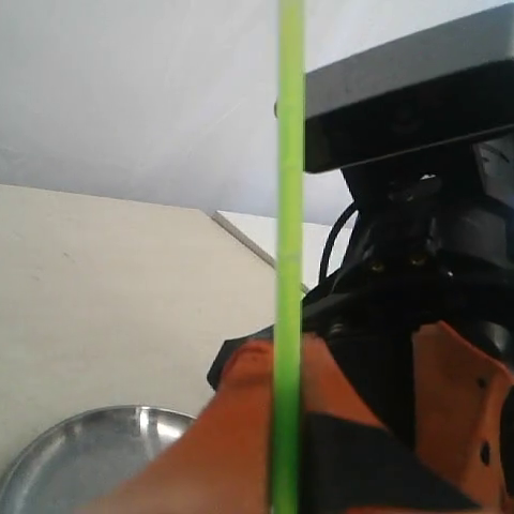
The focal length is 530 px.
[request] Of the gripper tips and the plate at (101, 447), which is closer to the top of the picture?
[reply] the gripper tips
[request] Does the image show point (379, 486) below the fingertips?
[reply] yes
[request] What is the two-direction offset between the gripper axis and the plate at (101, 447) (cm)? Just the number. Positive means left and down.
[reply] (+13.6, +21.8)
